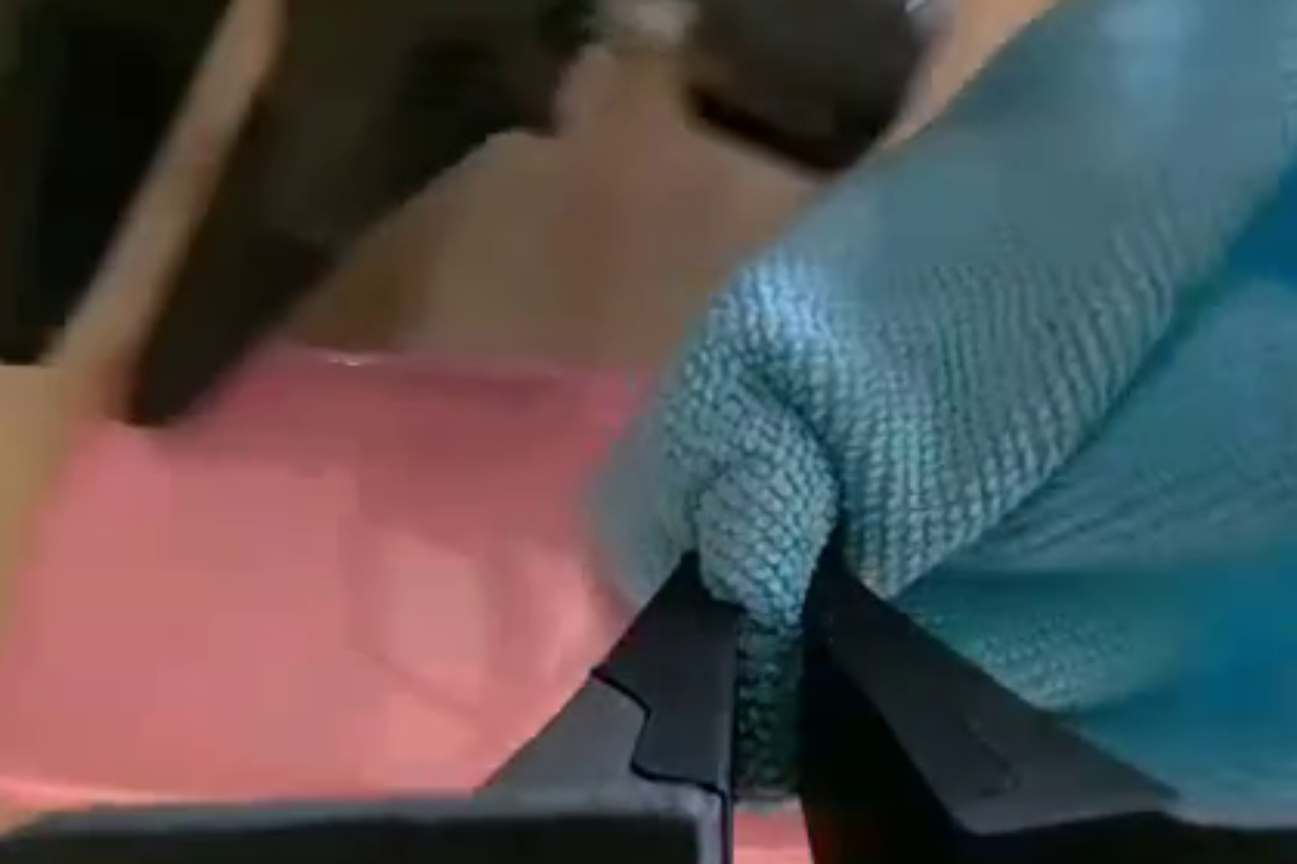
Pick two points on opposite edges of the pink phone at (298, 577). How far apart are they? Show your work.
Physical size ≈ 8.7 cm
Endpoints: (23, 577), (592, 577)
Apparent size = 592 - 23 = 569 px
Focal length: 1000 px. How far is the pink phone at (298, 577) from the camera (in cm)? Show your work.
Depth = focal length · physical size / apparent size = 1000 · 8.7 / 569 = 15.3 cm
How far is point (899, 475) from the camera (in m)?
0.096
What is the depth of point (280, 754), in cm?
14.1
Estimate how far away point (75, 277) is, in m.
0.152
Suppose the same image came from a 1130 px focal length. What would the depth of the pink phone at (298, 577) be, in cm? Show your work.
Depth = focal length · physical size / apparent size = 1130 · 8.7 / 569 = 17.3 cm
